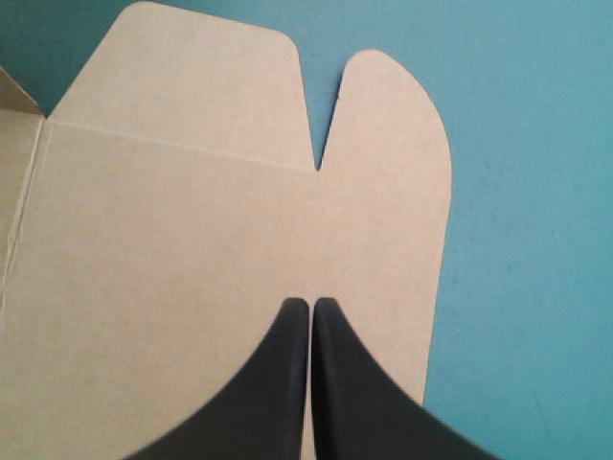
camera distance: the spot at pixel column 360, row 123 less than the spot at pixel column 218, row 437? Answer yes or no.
no
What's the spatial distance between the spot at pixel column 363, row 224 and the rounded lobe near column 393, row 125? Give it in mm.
approximately 78 mm
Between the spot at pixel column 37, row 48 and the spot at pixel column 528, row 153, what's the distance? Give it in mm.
approximately 360 mm
